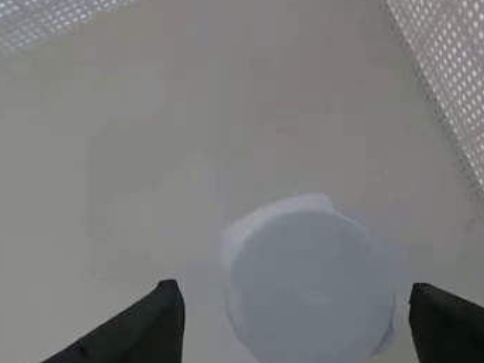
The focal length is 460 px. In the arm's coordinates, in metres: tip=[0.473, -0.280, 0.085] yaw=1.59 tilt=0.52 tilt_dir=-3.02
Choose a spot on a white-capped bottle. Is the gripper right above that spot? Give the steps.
White-capped bottle: pixel (310, 284)
Spot straight below the gripper: (306, 301)
Error right in the picture ≈ 0.001 m
Error up in the picture ≈ 0.004 m
Picture right, in the arm's axes = (cos(yaw), sin(yaw)) = (cos(1.59), sin(1.59)) = (-0.019, 1.000)
Picture up, in the arm's axes = (-sin(yaw), cos(yaw)) = (-1.000, -0.019)
Move = error right × picture right + error up × picture up = 0.001 × (-0.019, 1.000) + 0.004 × (-1.000, -0.019) = (-0.004, 0.001) m
New position = tip + move = (0.473, -0.280) + (-0.004, 0.001) = (0.469, -0.279) m
Distance to move = √((-0.004)² + 0.001²) = 0.004 m
Lined up (within 0.02 m)? 0.004 < 0.02, so yes
